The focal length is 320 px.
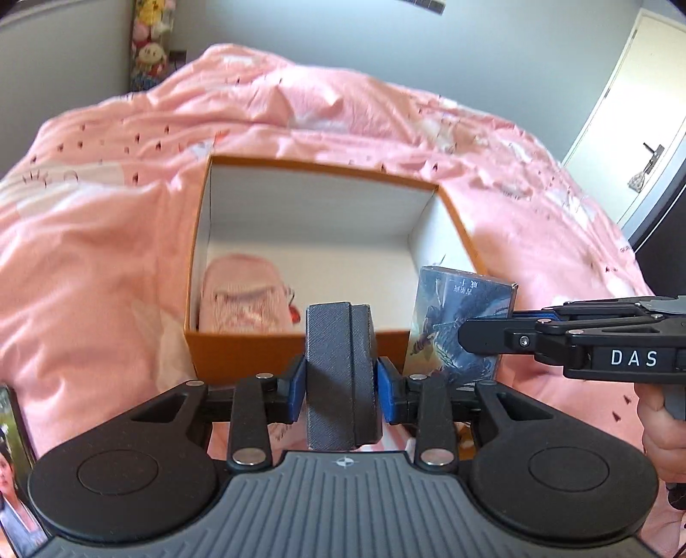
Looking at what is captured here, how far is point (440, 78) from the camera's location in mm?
1703

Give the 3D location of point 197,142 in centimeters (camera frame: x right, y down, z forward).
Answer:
(-26.3, -26.0, 48.7)

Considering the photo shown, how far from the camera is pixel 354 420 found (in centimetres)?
12.9

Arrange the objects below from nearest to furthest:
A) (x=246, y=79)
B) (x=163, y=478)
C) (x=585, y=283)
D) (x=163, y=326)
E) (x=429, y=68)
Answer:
(x=163, y=478) → (x=163, y=326) → (x=585, y=283) → (x=246, y=79) → (x=429, y=68)

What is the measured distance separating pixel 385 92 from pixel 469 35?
151.9cm

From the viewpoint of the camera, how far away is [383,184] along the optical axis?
390 millimetres

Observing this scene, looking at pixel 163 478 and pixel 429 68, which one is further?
pixel 429 68

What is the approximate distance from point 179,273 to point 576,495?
1.261ft

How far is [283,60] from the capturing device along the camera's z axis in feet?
3.111

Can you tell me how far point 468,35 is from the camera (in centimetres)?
144.7

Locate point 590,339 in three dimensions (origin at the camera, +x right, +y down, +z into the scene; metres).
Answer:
(0.109, 0.023, 0.110)

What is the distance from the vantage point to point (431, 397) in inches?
3.53

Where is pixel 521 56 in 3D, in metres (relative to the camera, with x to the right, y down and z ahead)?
(1.209, -1.572, 1.504)

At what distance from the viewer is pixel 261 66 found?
80.4cm

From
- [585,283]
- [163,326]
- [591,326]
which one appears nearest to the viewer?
[591,326]

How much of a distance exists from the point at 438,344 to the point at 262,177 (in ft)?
0.903

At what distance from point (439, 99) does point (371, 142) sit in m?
0.744

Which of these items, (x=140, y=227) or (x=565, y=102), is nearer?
(x=140, y=227)

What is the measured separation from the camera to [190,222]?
381 millimetres

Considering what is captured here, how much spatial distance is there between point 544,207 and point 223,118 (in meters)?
0.749

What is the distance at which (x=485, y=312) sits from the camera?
6.45 inches

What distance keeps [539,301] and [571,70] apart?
2436 millimetres

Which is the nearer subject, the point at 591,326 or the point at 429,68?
the point at 591,326
